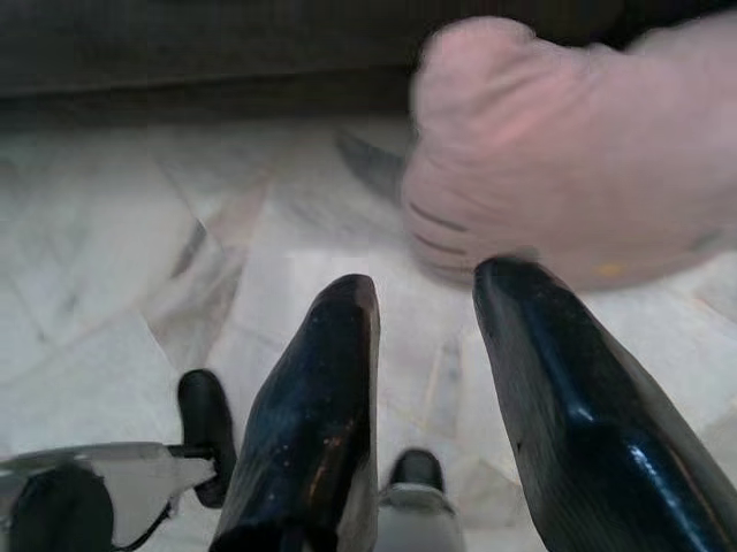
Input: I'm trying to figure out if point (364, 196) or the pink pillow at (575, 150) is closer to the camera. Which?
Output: the pink pillow at (575, 150)
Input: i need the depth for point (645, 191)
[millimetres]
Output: 423mm
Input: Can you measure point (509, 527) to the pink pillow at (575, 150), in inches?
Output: 18.6in
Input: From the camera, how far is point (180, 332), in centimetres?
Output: 71.3cm
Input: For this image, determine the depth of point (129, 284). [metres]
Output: 0.755m
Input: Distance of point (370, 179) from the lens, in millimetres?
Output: 733mm
